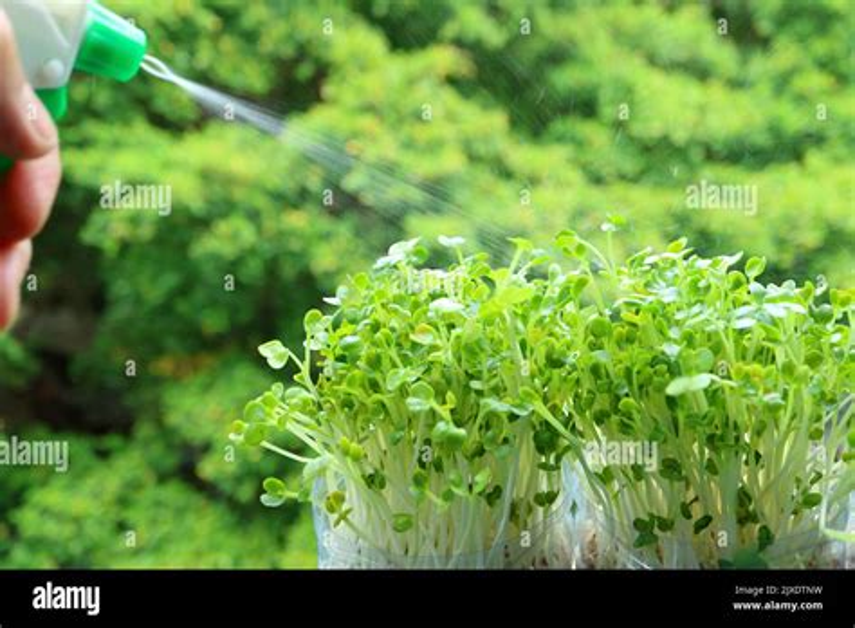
Lengthwise, the plastic container at (x=684, y=553) comes in at around 0.09 m.
The plastic container at (x=684, y=553) has a depth from the camera of 0.62 m.
